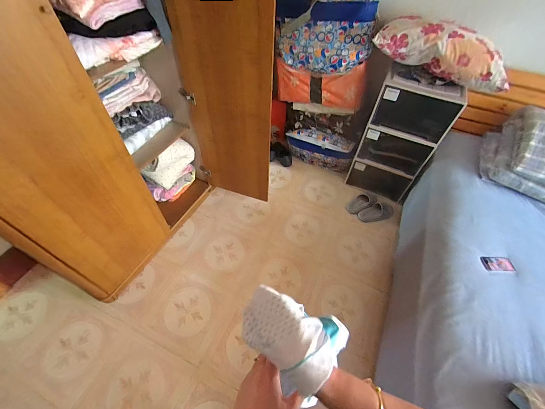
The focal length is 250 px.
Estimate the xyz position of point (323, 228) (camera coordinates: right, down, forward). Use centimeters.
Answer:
(37.5, 17.8, 184.2)

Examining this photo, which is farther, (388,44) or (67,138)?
(388,44)

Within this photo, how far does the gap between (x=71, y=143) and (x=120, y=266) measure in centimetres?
75.2

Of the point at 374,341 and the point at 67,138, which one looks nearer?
the point at 67,138

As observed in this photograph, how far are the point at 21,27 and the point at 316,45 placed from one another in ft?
4.358

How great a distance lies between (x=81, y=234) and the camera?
1.111 m

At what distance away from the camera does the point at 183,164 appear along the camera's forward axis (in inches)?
66.01

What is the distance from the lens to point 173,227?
5.722 feet

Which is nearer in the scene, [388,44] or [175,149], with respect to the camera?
[388,44]

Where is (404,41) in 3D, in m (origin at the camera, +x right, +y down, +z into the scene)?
(0.656, -0.808, 1.252)

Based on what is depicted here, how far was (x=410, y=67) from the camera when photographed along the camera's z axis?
1.385 metres

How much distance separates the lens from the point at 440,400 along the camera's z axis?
85.8 centimetres

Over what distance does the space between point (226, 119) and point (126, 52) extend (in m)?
0.523

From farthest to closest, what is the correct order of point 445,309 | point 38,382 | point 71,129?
point 38,382 > point 445,309 > point 71,129

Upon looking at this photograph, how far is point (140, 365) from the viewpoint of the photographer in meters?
1.297

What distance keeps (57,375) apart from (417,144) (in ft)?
7.761

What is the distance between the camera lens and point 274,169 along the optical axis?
2175mm

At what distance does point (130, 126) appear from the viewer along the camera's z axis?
134.9cm

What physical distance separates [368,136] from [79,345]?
2.083 m

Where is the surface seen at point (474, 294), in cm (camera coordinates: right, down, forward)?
(88.1, 39.2, 109.0)

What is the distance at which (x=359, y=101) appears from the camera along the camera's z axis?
168.5 cm

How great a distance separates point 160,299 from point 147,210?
0.514 metres

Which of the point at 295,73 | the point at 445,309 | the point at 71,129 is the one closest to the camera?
the point at 71,129
